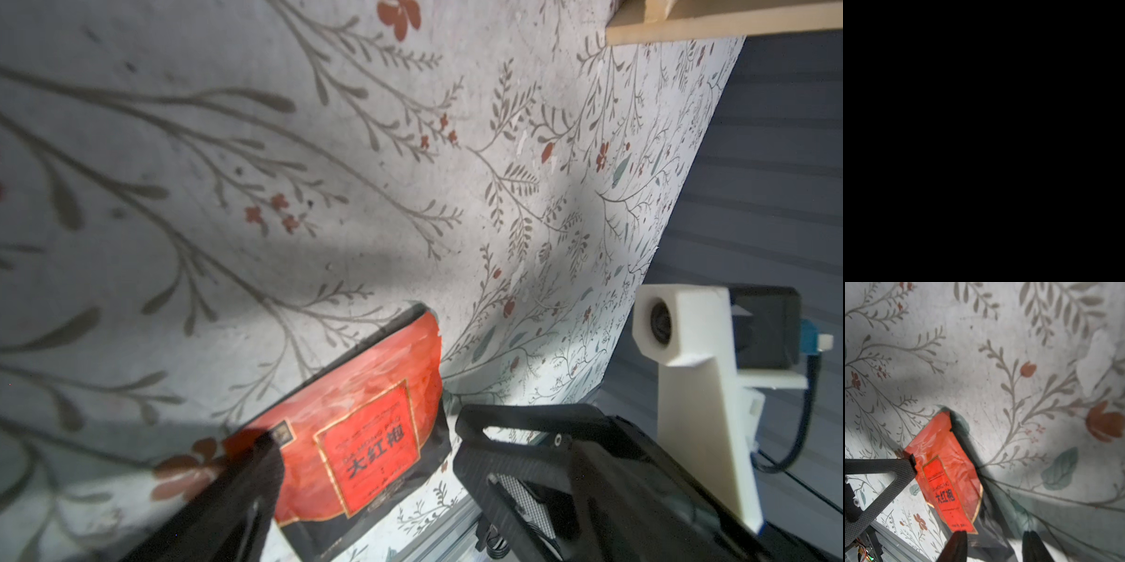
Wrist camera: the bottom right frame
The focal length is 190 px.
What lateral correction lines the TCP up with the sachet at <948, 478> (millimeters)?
left by 30 mm
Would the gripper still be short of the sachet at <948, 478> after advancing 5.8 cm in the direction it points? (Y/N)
N
